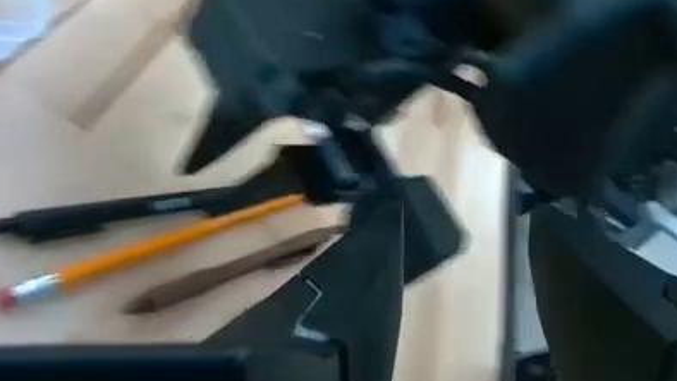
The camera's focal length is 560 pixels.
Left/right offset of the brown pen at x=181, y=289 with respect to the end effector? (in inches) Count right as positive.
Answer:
-4.7
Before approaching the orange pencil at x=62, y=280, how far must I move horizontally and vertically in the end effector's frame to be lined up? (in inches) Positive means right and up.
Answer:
(-6.1, -3.1)
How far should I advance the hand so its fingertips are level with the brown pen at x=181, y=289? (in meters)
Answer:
0.121
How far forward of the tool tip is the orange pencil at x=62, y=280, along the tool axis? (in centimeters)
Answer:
9.4
